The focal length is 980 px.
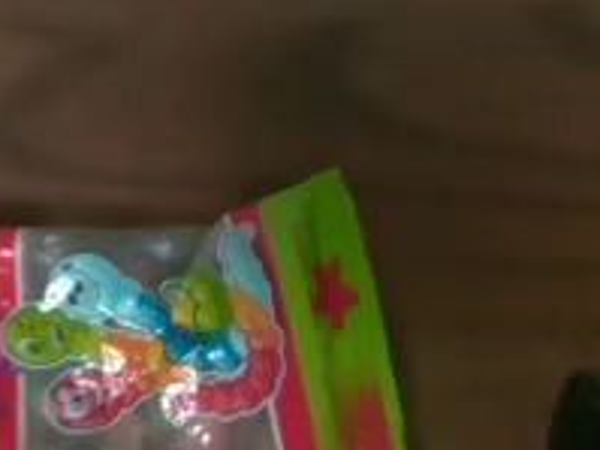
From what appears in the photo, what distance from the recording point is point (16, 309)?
0.26m

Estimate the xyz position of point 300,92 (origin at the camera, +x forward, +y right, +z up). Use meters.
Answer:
(0.297, -0.001, 0.040)

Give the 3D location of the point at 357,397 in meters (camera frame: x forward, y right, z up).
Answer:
(0.258, 0.012, -0.041)

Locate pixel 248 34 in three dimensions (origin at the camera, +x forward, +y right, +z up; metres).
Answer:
(0.301, -0.016, 0.058)

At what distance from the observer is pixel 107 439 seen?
247 mm

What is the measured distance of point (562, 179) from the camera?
0.29 metres

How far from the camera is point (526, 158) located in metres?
0.30

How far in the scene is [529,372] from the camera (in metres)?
0.28

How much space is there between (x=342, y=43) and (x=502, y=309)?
0.09 m

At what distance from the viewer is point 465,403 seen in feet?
0.91

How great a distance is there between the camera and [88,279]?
26.1 cm

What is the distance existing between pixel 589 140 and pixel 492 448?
0.09 m

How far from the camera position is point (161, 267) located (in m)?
0.26

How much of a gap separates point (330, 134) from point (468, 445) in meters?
0.09

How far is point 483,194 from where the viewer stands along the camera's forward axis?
0.29 m

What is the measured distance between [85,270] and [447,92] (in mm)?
118
